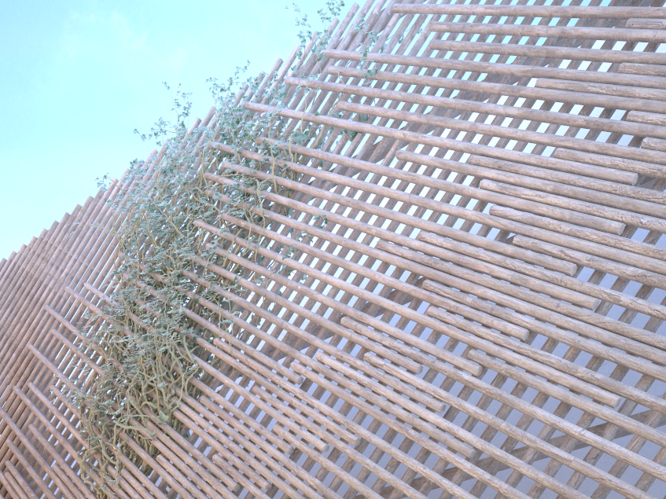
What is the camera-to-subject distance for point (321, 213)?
292 cm

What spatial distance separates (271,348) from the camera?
2797mm

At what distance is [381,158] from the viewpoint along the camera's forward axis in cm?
317

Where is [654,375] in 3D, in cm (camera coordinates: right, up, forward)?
(86, -32, 175)

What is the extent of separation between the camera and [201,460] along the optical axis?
2.49 meters

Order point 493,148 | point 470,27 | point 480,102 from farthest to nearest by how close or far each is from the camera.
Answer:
point 470,27 → point 480,102 → point 493,148

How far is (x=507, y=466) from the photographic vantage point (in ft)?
6.44

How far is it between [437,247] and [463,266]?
134mm

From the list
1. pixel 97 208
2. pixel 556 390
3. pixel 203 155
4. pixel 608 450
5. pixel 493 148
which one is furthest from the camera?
pixel 97 208

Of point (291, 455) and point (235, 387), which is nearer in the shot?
point (291, 455)

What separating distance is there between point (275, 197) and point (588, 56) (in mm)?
1301

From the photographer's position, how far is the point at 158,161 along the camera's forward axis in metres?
4.13

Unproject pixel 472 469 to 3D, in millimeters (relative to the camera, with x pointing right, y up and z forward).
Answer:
(421, -615, 1849)

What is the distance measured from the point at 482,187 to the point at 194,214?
1.58 m

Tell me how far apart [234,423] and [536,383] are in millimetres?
1182

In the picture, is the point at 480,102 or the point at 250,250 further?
the point at 250,250

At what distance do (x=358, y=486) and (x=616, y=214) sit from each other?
3.67 ft

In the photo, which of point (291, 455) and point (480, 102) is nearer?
point (291, 455)

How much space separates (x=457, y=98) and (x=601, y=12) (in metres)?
0.54

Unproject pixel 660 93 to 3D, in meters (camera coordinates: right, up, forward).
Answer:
(0.99, 0.43, 2.31)

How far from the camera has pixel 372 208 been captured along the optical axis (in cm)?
276

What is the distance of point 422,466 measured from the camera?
1949 millimetres

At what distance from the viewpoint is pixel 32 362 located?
12.4ft
